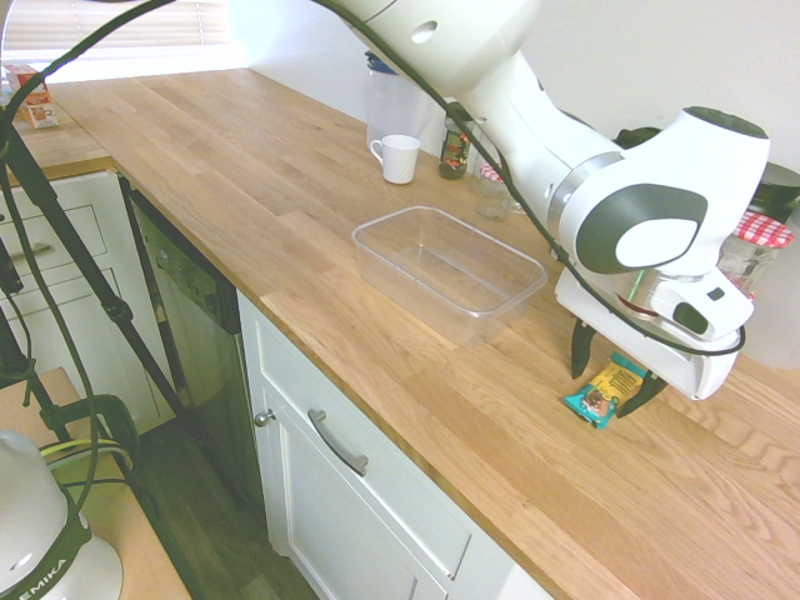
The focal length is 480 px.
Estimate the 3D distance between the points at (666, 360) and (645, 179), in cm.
21.5
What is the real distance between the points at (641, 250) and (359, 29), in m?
0.268
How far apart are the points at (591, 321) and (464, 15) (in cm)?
40.9
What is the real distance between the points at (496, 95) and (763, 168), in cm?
21.8
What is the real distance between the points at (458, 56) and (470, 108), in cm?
14.7
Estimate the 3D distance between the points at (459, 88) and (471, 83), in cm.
0.8
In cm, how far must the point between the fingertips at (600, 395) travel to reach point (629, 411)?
4.9
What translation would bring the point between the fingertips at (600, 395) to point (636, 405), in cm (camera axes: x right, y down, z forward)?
1.8, 0.0, -5.8
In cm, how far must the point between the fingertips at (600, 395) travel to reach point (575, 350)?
6.6
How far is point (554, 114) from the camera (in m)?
0.439
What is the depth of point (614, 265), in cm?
38.9
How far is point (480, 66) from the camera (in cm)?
26.7
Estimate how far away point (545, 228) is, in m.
0.441
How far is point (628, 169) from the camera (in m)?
0.375
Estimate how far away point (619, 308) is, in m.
0.525
